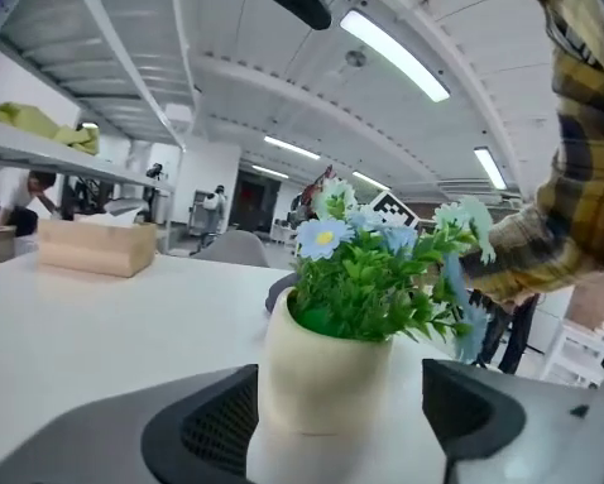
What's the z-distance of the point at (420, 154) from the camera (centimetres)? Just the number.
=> 324.1
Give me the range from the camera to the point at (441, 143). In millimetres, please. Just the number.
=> 2582
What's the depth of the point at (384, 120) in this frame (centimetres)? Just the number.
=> 271.5
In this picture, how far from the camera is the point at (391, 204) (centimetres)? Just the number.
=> 24.3
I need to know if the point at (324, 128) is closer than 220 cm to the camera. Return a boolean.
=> false
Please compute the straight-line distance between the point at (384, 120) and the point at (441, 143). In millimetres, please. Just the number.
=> 1044
